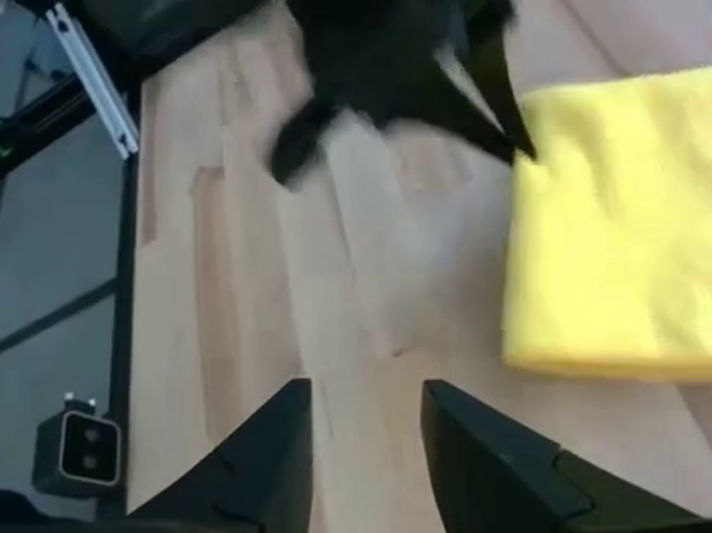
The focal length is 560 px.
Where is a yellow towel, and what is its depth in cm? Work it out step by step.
Position in the image: (695, 232)
Opposite edges: (692, 71), (692, 379)
Apparent span = 379 − 71 = 308 px
True span ≈ 14.5 cm
Depth = focal length × true span ÷ apparent span = 560 × 14.5 ÷ 308 = 26.4 cm
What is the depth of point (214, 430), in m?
0.35
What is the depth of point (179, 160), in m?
0.50
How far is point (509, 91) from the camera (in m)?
0.25
